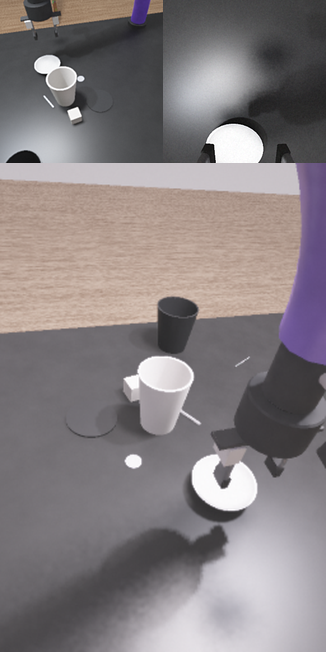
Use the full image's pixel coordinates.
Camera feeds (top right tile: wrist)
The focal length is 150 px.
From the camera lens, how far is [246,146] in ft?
0.803

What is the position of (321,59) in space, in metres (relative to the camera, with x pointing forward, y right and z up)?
(0.238, 0.137, 0.041)

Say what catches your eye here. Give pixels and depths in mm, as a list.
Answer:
- bowl (236,147): 245 mm

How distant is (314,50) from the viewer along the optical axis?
237 millimetres

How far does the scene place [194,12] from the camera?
9.00 inches

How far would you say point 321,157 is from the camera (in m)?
0.255

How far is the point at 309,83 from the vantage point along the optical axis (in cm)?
24.1

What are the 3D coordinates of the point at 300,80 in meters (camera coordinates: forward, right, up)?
(0.241, 0.095, 0.003)

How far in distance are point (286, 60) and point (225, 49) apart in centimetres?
10.2

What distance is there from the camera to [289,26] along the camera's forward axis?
233 mm

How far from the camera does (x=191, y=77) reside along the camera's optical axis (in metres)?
0.238

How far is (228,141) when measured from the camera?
0.799 ft

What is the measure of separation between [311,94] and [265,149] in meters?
0.131
